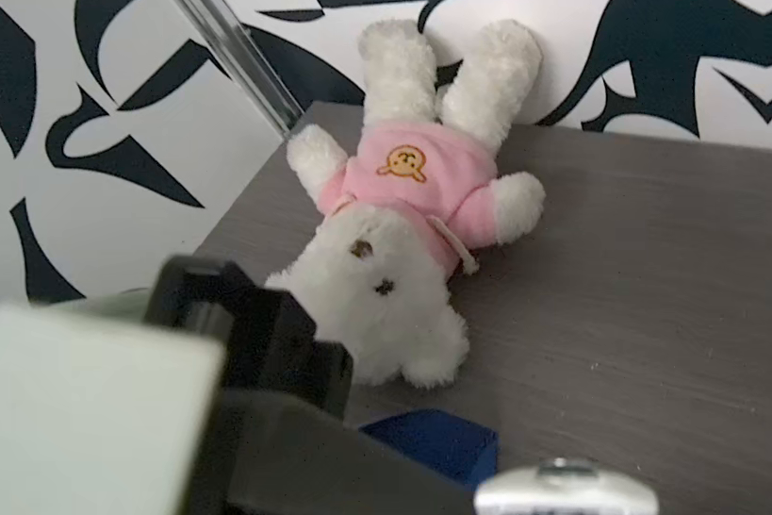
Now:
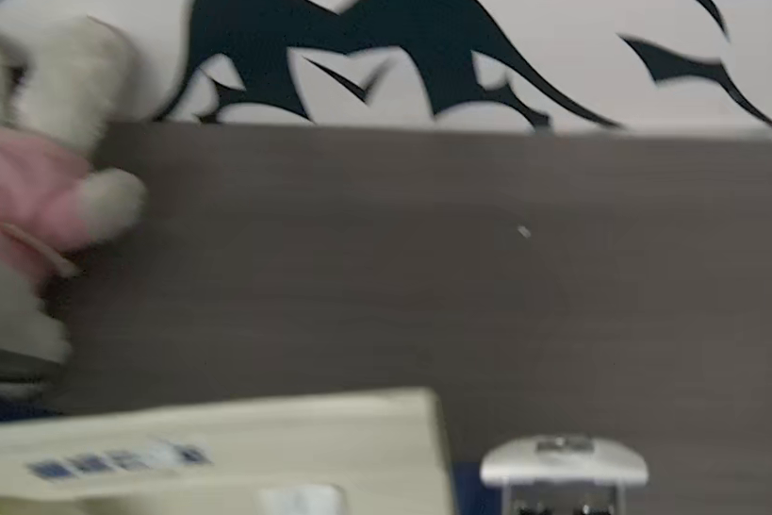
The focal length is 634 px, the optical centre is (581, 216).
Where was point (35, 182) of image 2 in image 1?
[457, 178]
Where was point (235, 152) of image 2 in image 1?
[615, 163]
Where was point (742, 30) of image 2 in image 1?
out of view
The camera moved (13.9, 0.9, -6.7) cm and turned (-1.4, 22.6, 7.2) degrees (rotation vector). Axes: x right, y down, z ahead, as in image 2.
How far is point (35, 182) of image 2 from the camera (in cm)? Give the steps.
In image 1: (457, 178)
Lens distortion: small
Without the rotation = (457, 178) rotated by (1.4, -22.6, -7.2) degrees = (153, 191)
Disparity in x = 153 − 35 = 118 px
Pixels from centre = 153 − 581 = -428 px
Depth = (focal length × move right − pixels from centre × move ahead) / disparity = (634 × 13.9 − (-428) × (-6.7)) / 118 = (8812.6 − 2867.6) / 118 = 5945 / 118 = 50.4 cm
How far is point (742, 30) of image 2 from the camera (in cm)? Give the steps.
In image 1: out of view, so can't triangulate
Depth ≈ 52.7 cm
